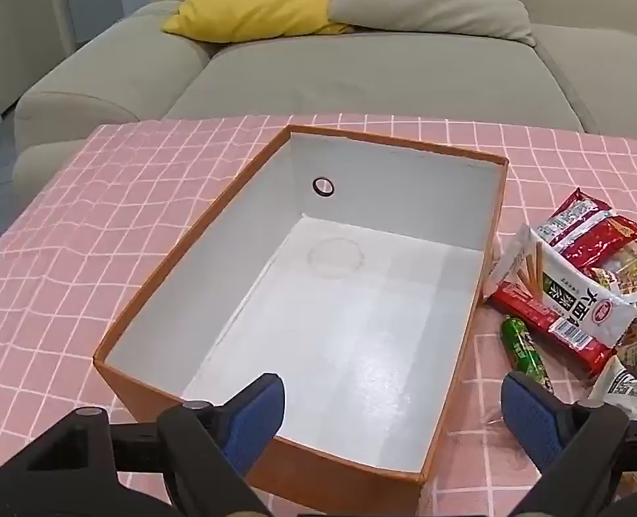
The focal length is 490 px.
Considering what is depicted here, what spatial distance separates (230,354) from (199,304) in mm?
56

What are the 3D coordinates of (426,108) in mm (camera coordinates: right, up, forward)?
(155, 224, 691)

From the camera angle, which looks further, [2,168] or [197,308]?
[2,168]

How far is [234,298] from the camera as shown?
0.426 m

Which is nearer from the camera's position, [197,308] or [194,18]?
[197,308]

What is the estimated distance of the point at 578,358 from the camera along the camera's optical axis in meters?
0.343

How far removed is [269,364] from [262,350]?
1.5cm

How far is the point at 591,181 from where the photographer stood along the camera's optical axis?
0.531 m

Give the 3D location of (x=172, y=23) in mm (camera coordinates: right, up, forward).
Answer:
(-331, 505, 948)

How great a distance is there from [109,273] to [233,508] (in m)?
0.472

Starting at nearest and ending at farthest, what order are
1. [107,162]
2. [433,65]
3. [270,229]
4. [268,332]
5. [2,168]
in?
[268,332], [270,229], [107,162], [433,65], [2,168]

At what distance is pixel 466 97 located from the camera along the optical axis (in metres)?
0.715

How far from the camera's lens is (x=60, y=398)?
377 mm

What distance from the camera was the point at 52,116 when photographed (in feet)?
2.505

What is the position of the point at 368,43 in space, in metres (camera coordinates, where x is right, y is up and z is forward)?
(0.087, 0.415, 0.880)

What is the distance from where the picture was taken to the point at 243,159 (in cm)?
62.0

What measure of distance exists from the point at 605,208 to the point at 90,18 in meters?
2.759

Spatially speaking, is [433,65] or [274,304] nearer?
[274,304]

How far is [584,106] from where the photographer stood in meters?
0.701

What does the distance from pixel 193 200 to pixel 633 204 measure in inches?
20.59

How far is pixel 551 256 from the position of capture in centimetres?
39.4

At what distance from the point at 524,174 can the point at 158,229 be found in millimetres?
432

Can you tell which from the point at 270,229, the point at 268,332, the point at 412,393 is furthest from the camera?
the point at 270,229
